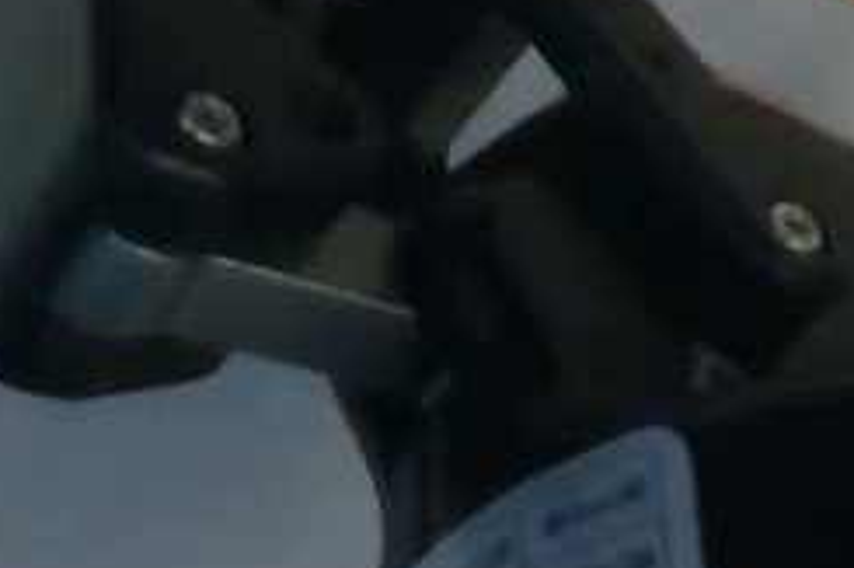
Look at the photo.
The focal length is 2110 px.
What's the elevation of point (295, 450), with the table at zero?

0.0 inches

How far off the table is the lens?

9.7 inches

